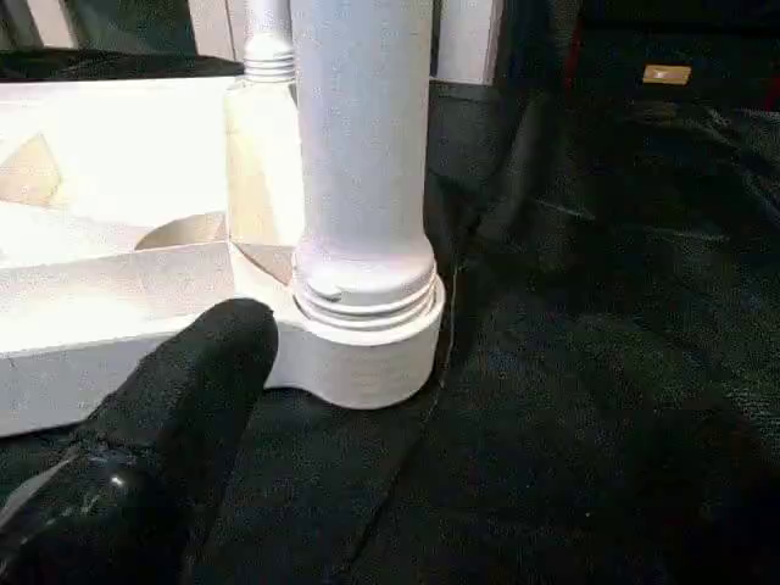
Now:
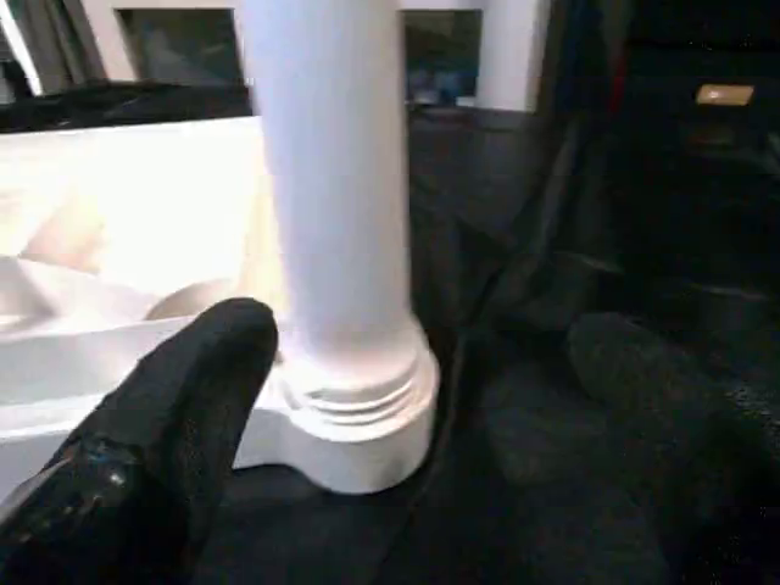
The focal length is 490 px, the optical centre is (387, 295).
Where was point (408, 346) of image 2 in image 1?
[421, 252]
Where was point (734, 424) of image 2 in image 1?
on the gripper
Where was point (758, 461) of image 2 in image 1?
on the gripper
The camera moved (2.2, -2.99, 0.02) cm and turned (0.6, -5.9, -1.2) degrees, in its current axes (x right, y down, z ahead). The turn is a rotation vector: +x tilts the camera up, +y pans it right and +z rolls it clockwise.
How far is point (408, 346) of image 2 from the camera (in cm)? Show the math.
Match in image 1: (421, 252)
Lens distortion: small
Corrected for the turn = (421, 252) rotated by (-0.6, 5.9, 1.2) degrees = (473, 258)
Disparity in y = 258 − 346 = -88 px
Pixels from centre = 258 − 295 = -37 px
Depth = (focal length × move down − pixels from centre × move ahead) / disparity = (490 × (-2.99) − (-37) × 0.02) / (-88) = (-1465.1 − (-0.74)) / (-88) = -1464.36 / (-88) = 16.6 cm
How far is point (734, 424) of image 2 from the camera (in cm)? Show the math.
Match in image 1: it moves with the camera, so can't triangulate
Depth ≈ 6.5 cm
